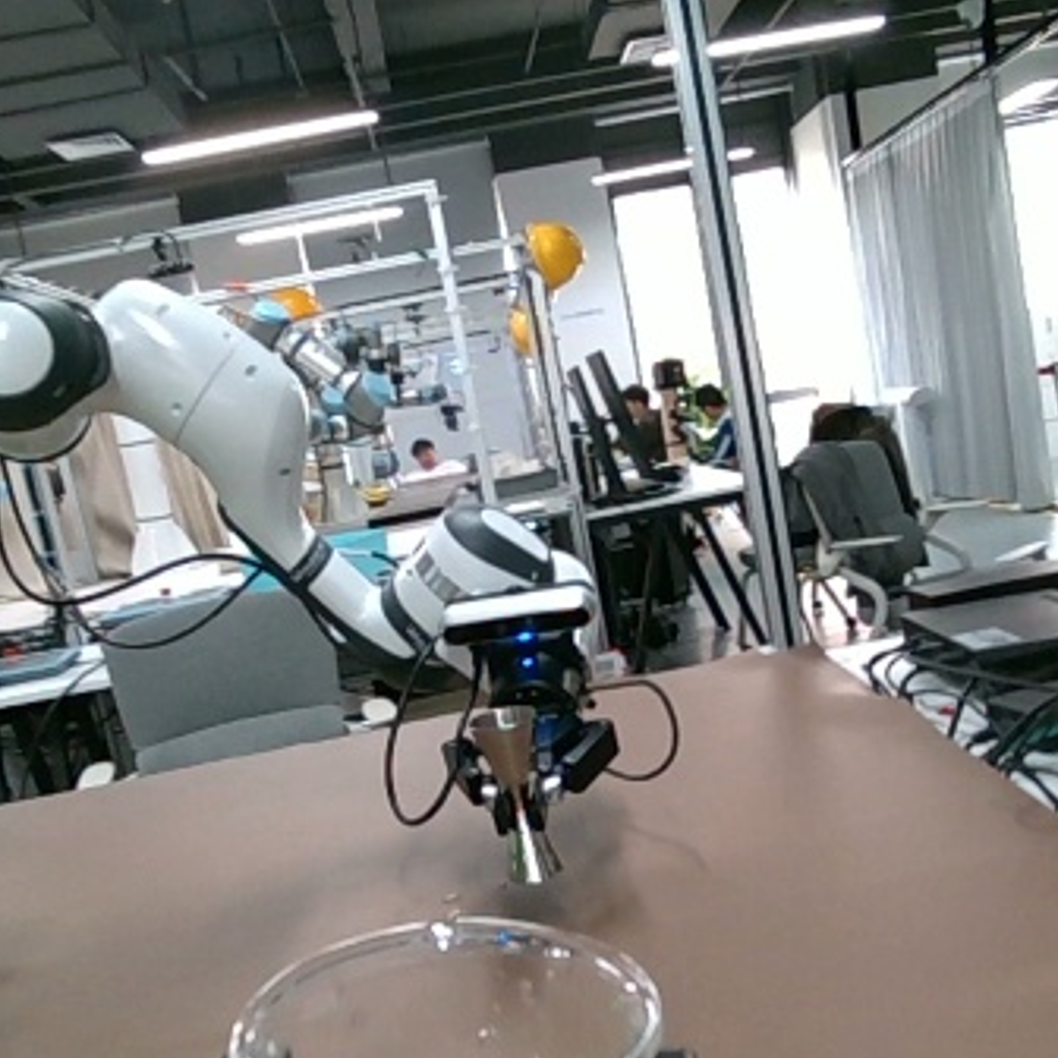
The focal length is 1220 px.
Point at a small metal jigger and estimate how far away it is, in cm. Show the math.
Pixel: (505, 732)
Opposite edges: (499, 710), (531, 884)
Size in the image = sqrt((531 - 499)^2 + (884 - 710)^2) = 177 px
Real size ≈ 13.6 cm
Depth = focal length * real size / size in the image = 1220 * 13.6 / 177 = 93.7 cm
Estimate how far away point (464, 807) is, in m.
1.176
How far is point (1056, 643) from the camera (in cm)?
120.7
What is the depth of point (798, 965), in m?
0.749
